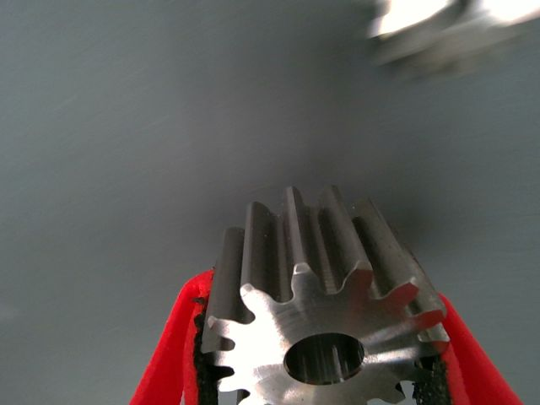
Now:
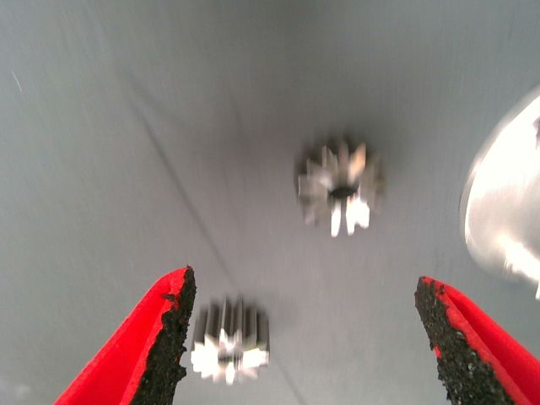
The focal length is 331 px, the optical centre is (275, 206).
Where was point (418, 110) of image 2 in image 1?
out of view
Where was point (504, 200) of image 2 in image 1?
out of view
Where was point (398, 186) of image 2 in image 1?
[431, 85]
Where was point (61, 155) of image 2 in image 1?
out of view
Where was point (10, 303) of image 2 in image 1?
out of view
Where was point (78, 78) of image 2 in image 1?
out of view
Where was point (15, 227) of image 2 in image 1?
out of view
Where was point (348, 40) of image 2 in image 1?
out of view
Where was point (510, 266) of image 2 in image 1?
out of view
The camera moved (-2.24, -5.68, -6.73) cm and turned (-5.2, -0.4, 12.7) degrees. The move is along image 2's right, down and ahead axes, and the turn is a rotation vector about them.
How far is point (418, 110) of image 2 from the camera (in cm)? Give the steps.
In image 1: out of view, so can't triangulate
Estimated depth ≈ 16.2 cm
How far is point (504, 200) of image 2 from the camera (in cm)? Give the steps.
In image 1: out of view, so can't triangulate
Estimated depth ≈ 18.9 cm
